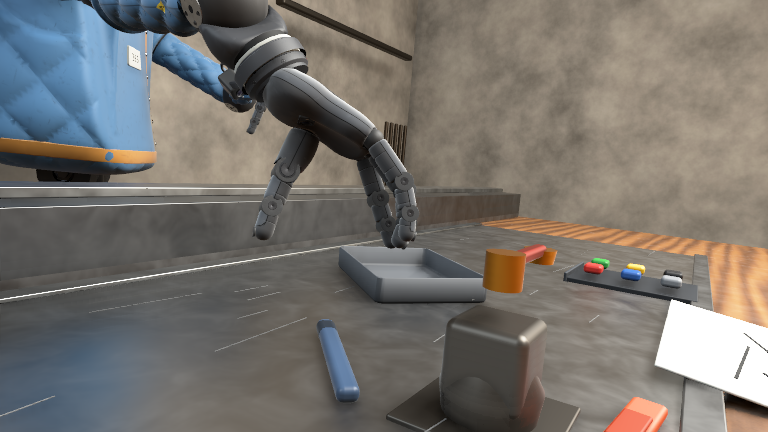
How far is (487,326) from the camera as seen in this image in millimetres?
341

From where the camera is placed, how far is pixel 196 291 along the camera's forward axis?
62.2cm

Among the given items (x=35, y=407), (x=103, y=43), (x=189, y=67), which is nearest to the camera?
(x=35, y=407)

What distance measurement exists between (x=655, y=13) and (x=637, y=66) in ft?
0.857

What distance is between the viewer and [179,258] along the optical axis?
749 millimetres

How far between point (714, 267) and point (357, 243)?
0.872 m

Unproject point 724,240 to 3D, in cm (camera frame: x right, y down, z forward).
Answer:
(161.9, 11.6, 238.9)

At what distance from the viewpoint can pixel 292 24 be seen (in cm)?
229.0

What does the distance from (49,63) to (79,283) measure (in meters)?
0.514

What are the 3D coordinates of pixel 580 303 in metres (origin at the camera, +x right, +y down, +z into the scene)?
(0.284, 0.126, 0.726)

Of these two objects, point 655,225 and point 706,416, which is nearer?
point 706,416

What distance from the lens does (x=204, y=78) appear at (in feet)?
4.382

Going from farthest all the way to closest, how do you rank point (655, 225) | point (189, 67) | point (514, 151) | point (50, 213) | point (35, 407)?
1. point (514, 151)
2. point (655, 225)
3. point (189, 67)
4. point (50, 213)
5. point (35, 407)

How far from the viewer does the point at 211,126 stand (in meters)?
1.988

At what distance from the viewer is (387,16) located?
115.10 inches

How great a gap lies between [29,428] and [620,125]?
2.780 metres

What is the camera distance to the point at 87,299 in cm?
55.6

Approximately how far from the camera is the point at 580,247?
4.337 ft

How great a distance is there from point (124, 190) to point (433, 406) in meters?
0.594

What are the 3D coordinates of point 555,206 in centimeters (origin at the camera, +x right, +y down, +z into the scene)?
(95.5, -5.3, 279.8)

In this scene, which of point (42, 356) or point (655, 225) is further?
point (655, 225)

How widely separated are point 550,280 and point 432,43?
101.45 inches

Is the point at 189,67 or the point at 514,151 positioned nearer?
the point at 189,67
